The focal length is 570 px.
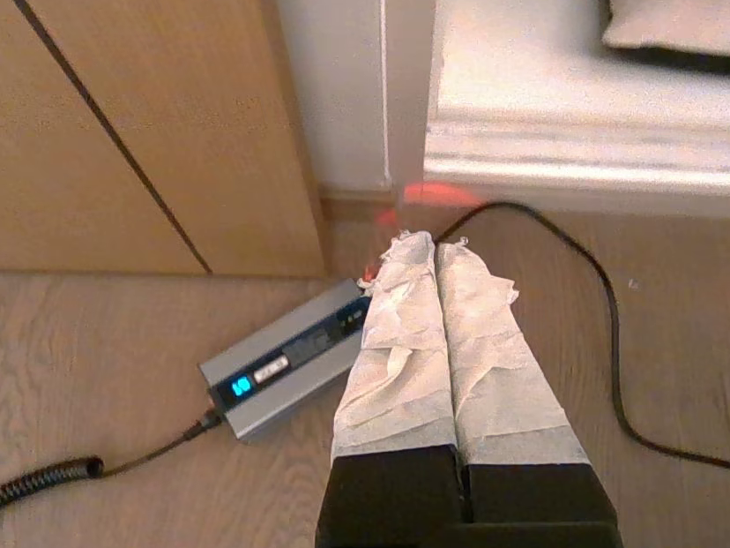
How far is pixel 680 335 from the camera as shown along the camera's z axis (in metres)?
0.745

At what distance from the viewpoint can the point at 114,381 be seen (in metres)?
0.739

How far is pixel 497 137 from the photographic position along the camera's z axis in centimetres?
79.8

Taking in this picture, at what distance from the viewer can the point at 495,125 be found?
80.3 centimetres

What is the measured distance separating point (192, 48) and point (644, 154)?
622mm

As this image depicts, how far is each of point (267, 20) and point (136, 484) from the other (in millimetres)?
553

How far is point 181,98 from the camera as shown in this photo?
464mm

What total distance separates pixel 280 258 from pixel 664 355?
510mm

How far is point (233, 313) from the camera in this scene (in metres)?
0.773

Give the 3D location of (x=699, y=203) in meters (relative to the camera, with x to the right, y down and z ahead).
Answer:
(0.468, -0.099, 0.795)

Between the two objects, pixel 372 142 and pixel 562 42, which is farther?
pixel 562 42

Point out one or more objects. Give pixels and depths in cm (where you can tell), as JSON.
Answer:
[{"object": "black cable", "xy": [616, 367]}, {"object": "grey power adapter", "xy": [286, 359], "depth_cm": 69.4}]

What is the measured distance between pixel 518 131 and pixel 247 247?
40.6 cm

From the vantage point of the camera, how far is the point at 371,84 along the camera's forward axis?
61.0 cm

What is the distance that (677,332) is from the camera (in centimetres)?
74.7

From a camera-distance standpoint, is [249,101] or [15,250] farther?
[15,250]

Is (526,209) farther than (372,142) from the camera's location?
Yes

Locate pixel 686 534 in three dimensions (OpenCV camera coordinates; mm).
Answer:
(368, 299, 647)
